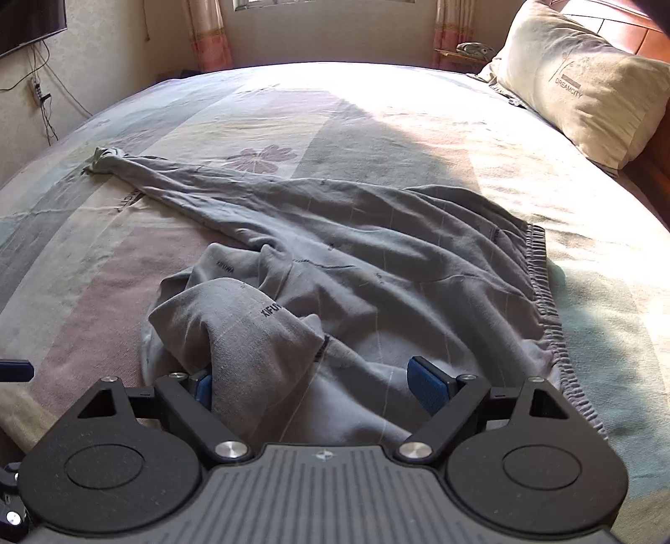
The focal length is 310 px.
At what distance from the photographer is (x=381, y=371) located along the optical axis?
0.182 metres

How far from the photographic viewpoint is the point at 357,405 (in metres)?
0.176

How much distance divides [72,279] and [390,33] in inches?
97.76

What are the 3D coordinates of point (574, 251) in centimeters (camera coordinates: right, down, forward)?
(28.2, -4.1, 26.7)

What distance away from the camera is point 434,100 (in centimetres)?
63.9

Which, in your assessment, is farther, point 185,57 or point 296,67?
point 185,57

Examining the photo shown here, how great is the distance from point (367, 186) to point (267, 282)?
15.8 centimetres

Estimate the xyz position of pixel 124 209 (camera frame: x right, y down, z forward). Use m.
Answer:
(-0.278, -0.110, 0.362)

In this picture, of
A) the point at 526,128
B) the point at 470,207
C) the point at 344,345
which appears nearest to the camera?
the point at 344,345

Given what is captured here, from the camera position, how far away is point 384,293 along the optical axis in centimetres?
22.4

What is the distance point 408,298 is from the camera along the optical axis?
0.222 meters

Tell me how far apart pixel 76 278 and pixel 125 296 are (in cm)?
10.0

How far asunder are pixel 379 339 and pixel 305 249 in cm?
9.9

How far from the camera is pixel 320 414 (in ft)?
0.571

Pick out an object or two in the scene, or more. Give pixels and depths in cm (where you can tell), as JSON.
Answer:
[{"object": "window", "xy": [322, 1]}, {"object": "small wooden shelf", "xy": [459, 58], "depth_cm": 127.1}, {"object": "cream pillow", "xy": [582, 90]}, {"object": "purple flower motif", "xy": [262, 157], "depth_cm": 42.5}, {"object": "wide bed", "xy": [398, 125], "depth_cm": 49.0}, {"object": "dark flat screen", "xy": [29, 21]}]

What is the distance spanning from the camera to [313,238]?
0.282 meters

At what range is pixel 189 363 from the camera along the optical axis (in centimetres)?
14.4

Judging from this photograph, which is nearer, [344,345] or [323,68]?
[344,345]
